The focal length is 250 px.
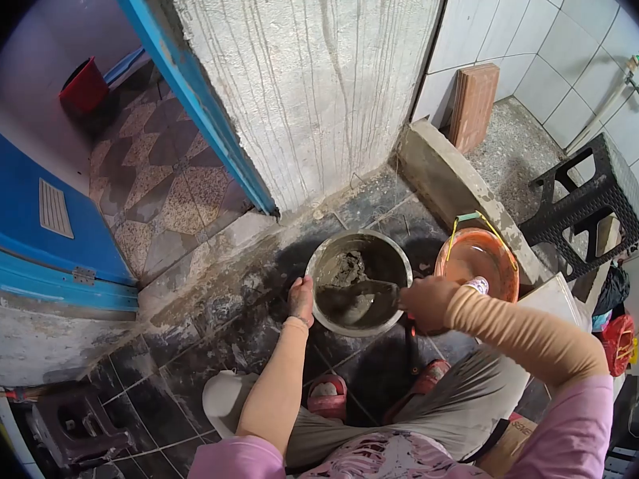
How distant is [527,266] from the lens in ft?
1.756

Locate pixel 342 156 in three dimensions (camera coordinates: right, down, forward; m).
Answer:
(0.065, -0.235, 0.671)

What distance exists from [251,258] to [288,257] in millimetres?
130

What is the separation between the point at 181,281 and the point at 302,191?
50.9 centimetres

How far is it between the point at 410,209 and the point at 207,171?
79.4 cm

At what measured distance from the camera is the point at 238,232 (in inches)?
30.09

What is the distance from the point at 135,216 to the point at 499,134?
1693mm

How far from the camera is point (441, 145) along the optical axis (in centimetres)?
65.5

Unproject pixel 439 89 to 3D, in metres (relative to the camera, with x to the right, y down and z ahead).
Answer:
(0.356, -0.453, 0.576)

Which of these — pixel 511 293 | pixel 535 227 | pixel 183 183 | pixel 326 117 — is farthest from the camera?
pixel 183 183

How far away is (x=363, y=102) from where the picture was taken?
0.498 m

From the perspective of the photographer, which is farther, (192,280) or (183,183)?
(183,183)

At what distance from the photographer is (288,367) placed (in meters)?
0.396

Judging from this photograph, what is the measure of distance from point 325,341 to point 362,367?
14.5 cm

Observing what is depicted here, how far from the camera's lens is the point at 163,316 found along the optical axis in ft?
2.501

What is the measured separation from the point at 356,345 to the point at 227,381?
434 mm

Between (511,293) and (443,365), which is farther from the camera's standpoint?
(443,365)

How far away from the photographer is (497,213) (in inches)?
23.19

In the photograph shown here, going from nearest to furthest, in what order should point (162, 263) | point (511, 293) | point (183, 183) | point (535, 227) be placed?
point (511, 293)
point (535, 227)
point (162, 263)
point (183, 183)

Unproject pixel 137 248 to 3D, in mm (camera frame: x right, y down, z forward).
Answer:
(-752, 33, 814)

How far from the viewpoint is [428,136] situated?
0.664 m

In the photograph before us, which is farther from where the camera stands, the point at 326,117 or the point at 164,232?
the point at 164,232

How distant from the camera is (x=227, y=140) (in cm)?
42.7
